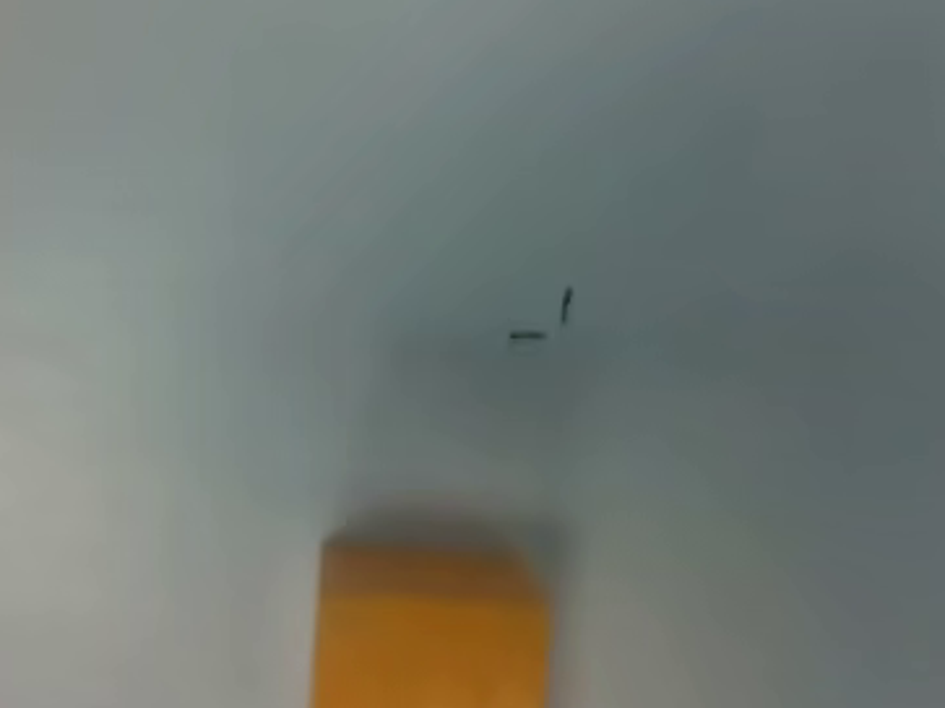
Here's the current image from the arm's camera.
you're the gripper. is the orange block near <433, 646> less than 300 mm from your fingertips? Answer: yes
